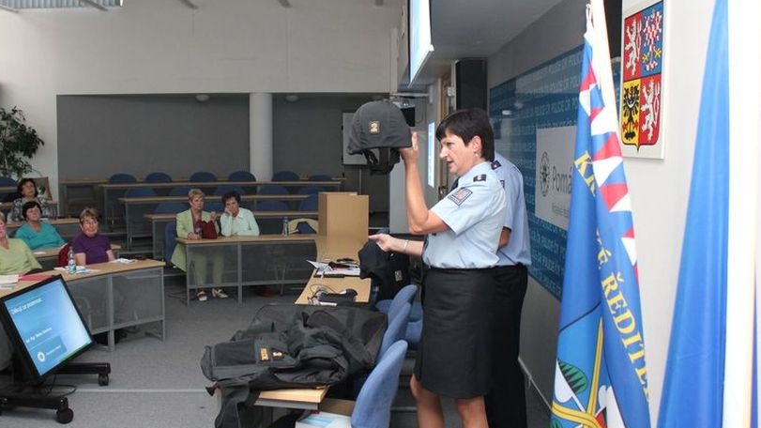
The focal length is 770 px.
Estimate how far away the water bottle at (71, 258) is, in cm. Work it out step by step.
Edge pixels: (70, 246), (73, 274)
Real size: about 22.3 cm
Size in pixels = sqrt((73 - 70)^2 + (274 - 246)^2) = 28 px
Distance from the camera = focal length * real size / size in pixels = 770 * 22.3 / 28 = 613.2 cm
